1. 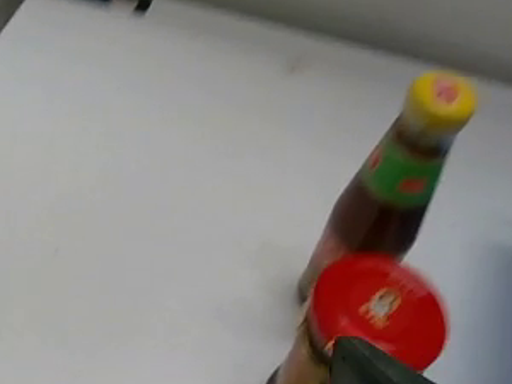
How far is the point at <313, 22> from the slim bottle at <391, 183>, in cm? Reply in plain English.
That's roughly 36.9 cm.

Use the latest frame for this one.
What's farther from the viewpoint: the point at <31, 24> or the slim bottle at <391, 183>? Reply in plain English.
I think the point at <31, 24>.

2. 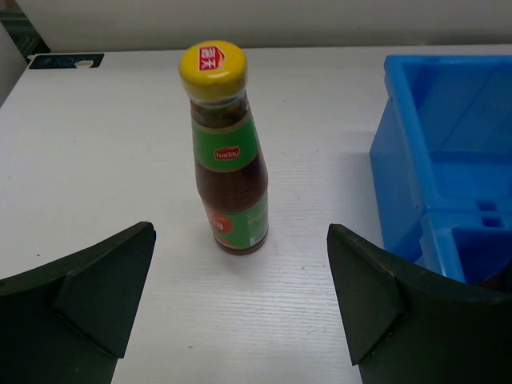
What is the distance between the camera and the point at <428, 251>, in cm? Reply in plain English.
I'd estimate 18.2 cm.

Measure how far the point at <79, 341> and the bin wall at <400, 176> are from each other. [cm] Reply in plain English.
My estimate is 23.8 cm.

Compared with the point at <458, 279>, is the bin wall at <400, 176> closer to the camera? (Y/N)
N

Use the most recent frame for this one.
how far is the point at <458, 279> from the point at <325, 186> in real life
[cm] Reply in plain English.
Roughly 17.8 cm.

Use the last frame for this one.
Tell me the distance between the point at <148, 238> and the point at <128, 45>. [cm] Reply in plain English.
Looks like 45.6 cm.

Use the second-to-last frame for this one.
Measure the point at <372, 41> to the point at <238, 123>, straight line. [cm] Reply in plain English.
roughly 19.7 cm

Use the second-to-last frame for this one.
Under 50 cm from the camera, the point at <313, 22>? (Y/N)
N

